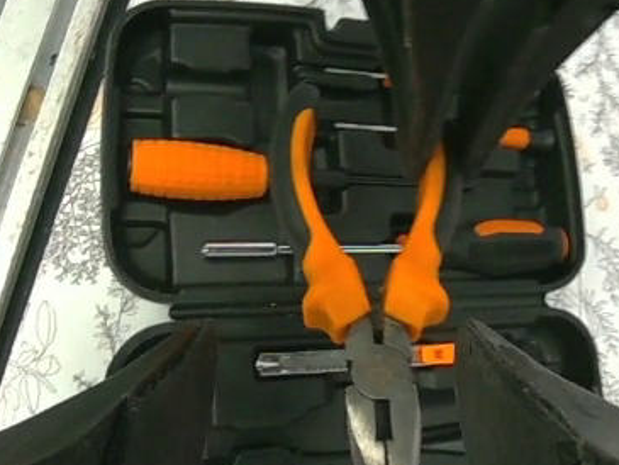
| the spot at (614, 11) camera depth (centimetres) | 14.9 |
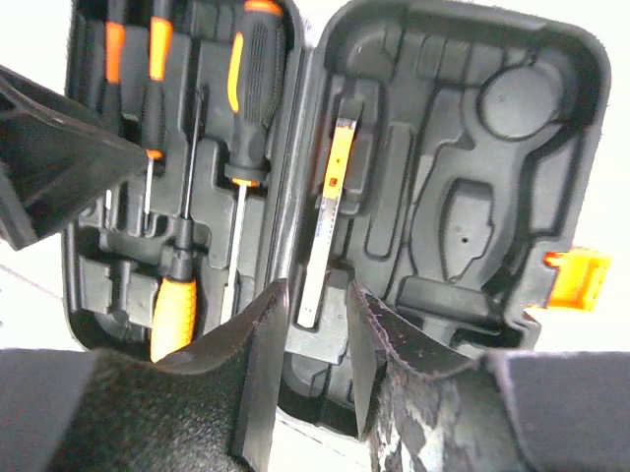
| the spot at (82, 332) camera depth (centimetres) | 27.5 |
